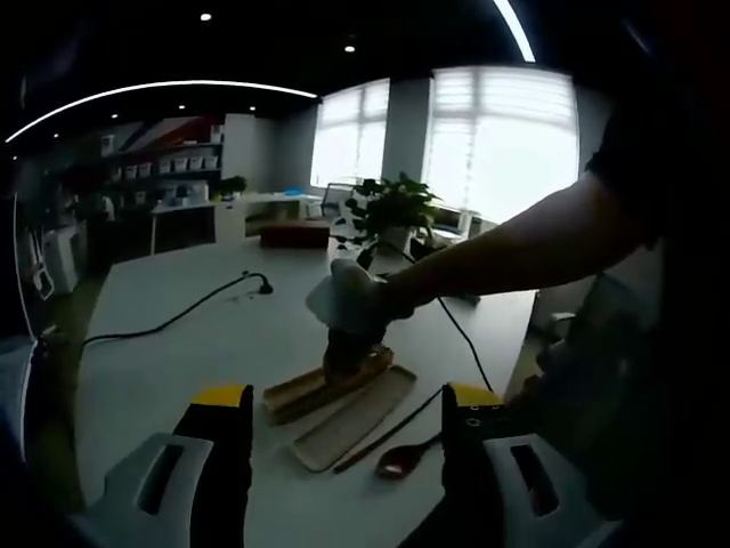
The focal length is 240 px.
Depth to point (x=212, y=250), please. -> ~898 millimeters
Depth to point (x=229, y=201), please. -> ~2749 millimeters
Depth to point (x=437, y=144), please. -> ~2577 millimeters
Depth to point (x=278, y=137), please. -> ~5201 millimeters
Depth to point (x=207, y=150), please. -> ~4188 millimeters
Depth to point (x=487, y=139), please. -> ~2111 millimeters
